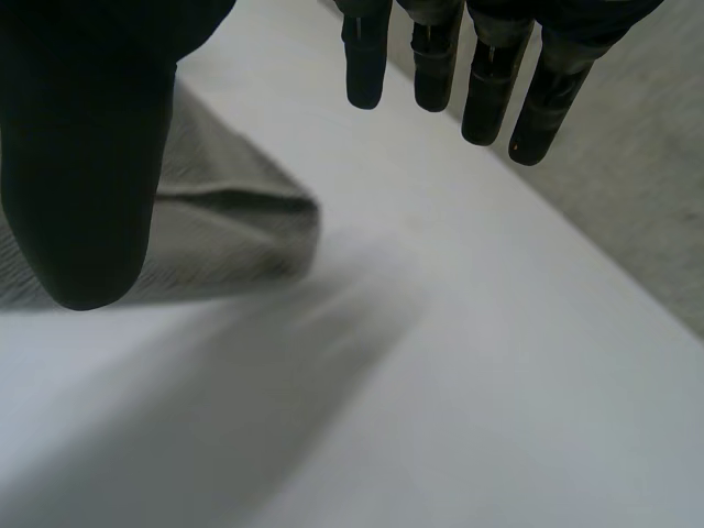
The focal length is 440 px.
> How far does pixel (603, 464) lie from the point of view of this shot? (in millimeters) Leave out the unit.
405
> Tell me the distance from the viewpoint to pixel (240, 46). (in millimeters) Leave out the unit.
555
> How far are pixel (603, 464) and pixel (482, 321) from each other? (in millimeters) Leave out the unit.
171
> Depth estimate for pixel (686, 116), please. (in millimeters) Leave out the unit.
533
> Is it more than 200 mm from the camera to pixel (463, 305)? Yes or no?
yes
